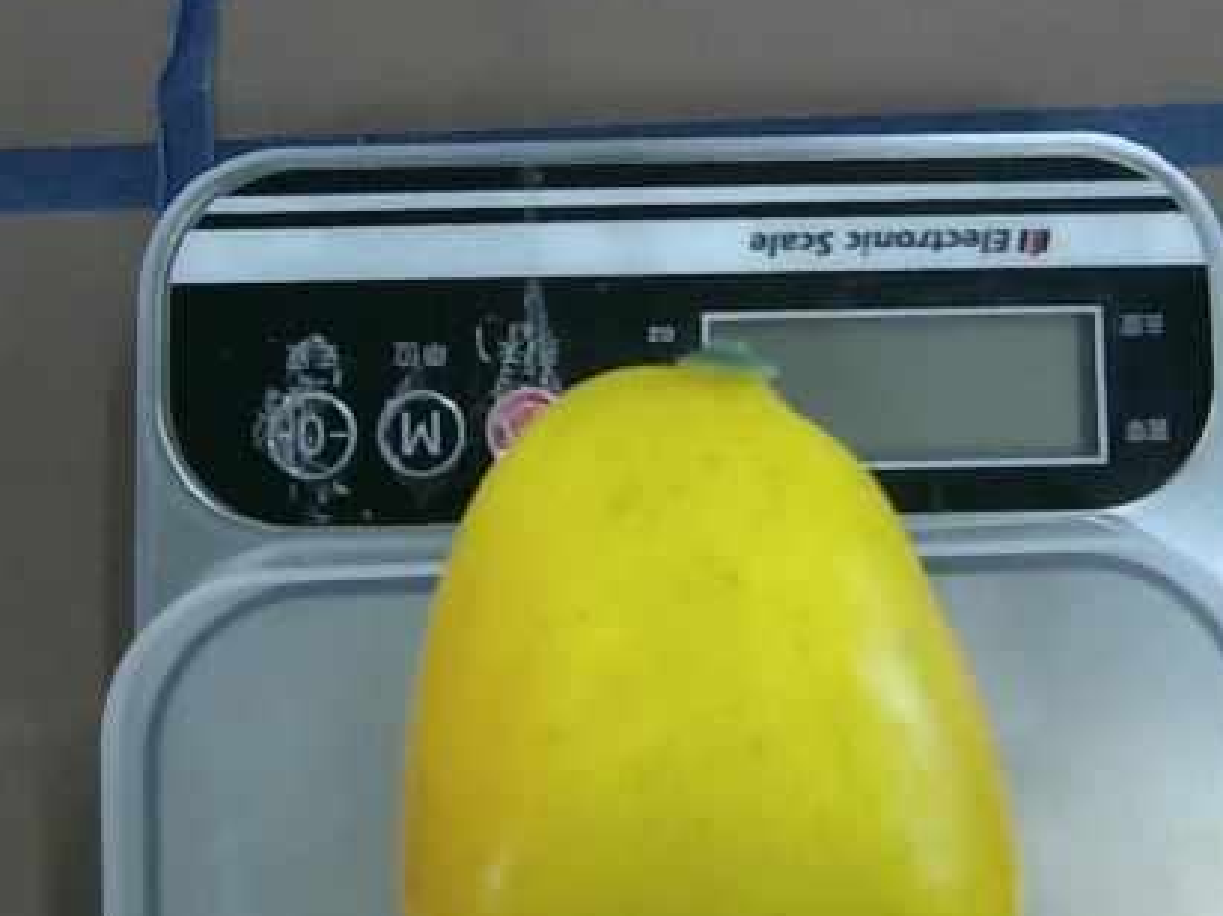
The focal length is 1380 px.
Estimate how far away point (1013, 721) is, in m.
0.169
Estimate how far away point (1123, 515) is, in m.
0.184
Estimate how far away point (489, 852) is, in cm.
12.2
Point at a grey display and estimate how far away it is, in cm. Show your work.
Pixel: (897, 385)
Endpoints: (903, 312), (906, 469)
Size in the image = √((906 − 903)² + (469 − 312)²) = 157 px
Actual size ≈ 2.1 cm
Distance from the camera = focal length × actual size ÷ size in the image = 1380 × 2.1 ÷ 157 = 18.5 cm
